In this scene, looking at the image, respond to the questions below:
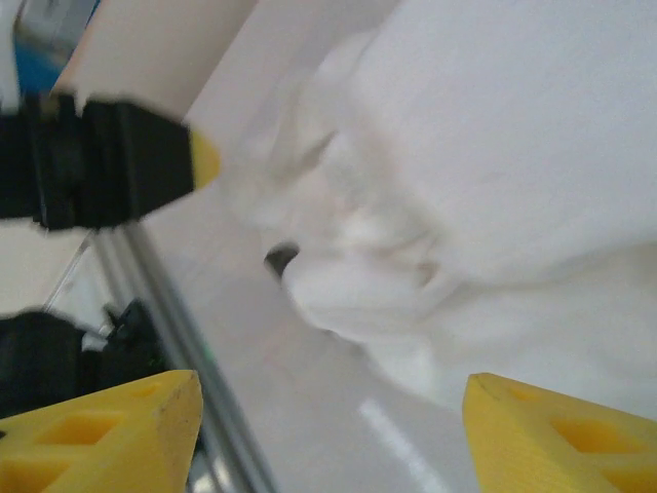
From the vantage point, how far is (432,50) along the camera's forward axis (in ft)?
0.57

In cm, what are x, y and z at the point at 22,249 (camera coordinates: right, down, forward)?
(-42.7, 0.4, 56.0)

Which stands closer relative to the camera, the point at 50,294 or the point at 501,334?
the point at 501,334

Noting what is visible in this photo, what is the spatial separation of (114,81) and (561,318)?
1.808 ft

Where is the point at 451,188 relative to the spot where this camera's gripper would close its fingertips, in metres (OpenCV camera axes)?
(0.052, -0.058, 0.078)

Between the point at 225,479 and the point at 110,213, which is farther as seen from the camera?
the point at 225,479

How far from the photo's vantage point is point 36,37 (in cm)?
44.3

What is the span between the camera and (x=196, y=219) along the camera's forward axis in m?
0.44

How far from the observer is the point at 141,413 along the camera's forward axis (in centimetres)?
7.1

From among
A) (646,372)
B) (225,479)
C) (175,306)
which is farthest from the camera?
(175,306)

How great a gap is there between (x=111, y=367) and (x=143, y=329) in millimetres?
75

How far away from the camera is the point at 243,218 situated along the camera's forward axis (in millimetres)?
388

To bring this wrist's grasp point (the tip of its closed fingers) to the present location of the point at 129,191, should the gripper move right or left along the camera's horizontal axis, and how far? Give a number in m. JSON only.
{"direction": "left", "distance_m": 0.097}

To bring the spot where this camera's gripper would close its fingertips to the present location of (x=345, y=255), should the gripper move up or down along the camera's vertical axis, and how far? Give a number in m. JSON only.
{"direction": "up", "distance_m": 0.029}

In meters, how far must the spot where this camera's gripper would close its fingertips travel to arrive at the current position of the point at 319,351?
0.20

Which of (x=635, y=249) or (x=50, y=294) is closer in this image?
(x=635, y=249)

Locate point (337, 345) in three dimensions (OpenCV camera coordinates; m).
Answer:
(0.007, 0.069, 0.282)

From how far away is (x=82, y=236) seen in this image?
0.60 metres

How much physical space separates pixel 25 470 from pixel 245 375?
0.28 meters

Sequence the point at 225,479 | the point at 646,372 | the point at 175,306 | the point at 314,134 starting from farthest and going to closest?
the point at 175,306 → the point at 225,479 → the point at 314,134 → the point at 646,372

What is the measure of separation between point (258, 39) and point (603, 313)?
1.469 feet

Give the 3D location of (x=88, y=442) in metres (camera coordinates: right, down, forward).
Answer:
(-0.044, 0.036, 0.074)

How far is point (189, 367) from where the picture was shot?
0.37 metres

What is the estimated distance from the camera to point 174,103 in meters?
0.56

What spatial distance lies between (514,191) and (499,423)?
0.356ft

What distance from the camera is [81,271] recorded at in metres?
0.59

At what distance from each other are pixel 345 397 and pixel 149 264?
1.034 ft
